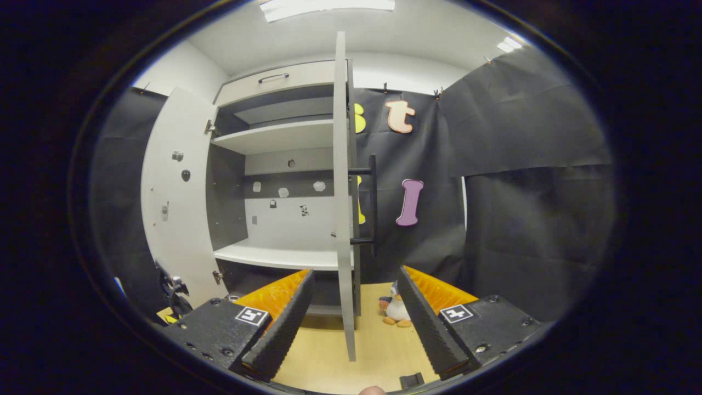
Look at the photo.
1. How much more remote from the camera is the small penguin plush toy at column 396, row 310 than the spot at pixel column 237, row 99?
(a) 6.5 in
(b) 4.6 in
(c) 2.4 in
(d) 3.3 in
b
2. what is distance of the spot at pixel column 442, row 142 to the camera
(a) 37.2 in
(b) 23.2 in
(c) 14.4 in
a
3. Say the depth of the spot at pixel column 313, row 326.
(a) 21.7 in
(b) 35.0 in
a
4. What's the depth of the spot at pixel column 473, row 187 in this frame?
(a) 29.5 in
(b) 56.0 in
a
